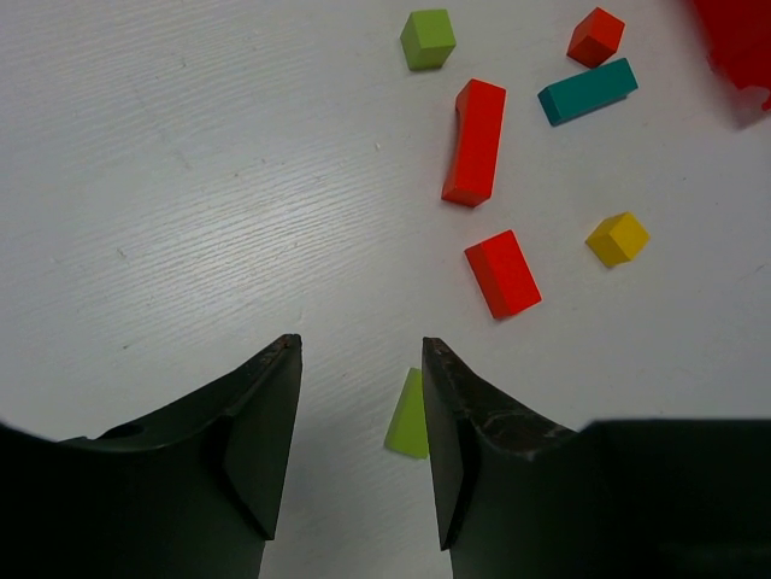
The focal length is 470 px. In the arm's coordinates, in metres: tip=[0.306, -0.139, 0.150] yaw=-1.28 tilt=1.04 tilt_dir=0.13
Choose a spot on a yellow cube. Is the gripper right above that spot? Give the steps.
Yellow cube: at (619, 238)
Spot straight below the gripper: (306, 351)
Error right in the image ≈ 0.205 m
Error up in the image ≈ 0.076 m
Image right, in the arm's axes = (cos(yaw), sin(yaw)) = (cos(-1.28), sin(-1.28)) = (0.287, -0.958)
Image up, in the arm's axes = (-sin(yaw), cos(yaw)) = (0.958, 0.287)
Move = error right · image right + error up · image up = 0.205 · (0.287, -0.958) + 0.076 · (0.958, 0.287) = (0.132, -0.175) m
New position = tip + move = (0.306, -0.139) + (0.132, -0.175) = (0.438, -0.314) m
Distance to move = √(0.132² + (-0.175)²) = 0.219 m
Lined up (within 0.02 m)? 0.219 ≥ 0.02, so no
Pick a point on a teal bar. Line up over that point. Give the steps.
Teal bar: at (604, 85)
Spot straight below the gripper: (306, 351)
Error right in the image ≈ 0.207 m
Error up in the image ≈ 0.192 m
Image right, in the arm's axes = (cos(yaw), sin(yaw)) = (cos(-1.28), sin(-1.28)) = (0.287, -0.958)
Image up, in the arm's axes = (-sin(yaw), cos(yaw)) = (0.958, 0.287)
Move = error right · image right + error up · image up = 0.207 · (0.287, -0.958) + 0.192 · (0.958, 0.287) = (0.243, -0.143) m
New position = tip + move = (0.306, -0.139) + (0.243, -0.143) = (0.549, -0.282) m
Distance to move = √(0.243² + (-0.143)²) = 0.282 m
Lined up before moving (within 0.02 m)? 0.282 ≥ 0.02, so no
